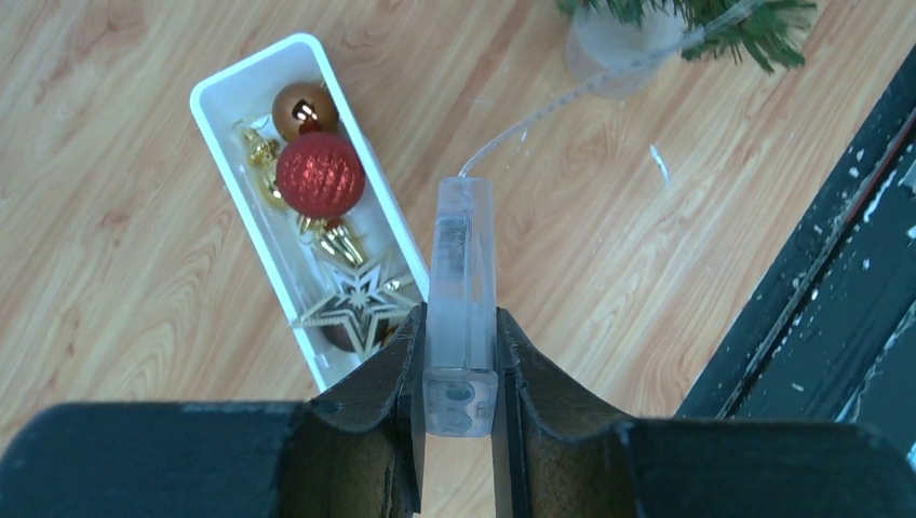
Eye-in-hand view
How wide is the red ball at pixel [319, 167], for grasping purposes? around 55 millimetres
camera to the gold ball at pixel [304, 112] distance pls around 328 millimetres
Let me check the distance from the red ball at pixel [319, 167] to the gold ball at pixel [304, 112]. around 65 millimetres
